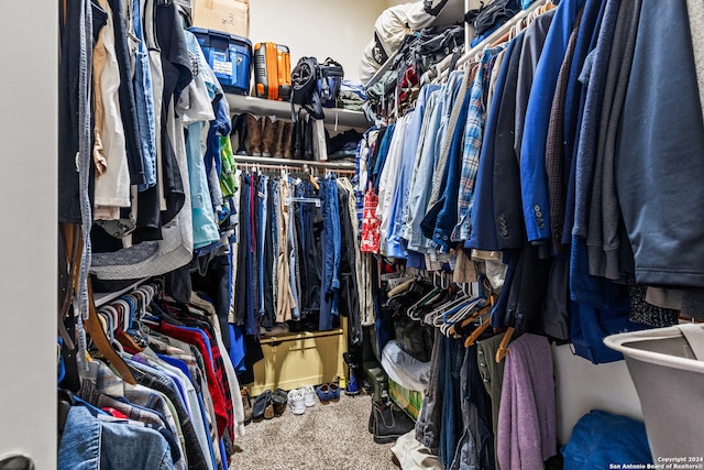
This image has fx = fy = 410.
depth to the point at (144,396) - 43.3 inches
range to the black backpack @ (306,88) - 109.5 inches
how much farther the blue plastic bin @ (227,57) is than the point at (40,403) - 71.9 inches
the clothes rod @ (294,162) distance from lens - 114.7 inches
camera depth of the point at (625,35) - 42.7 inches
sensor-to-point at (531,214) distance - 46.4 inches
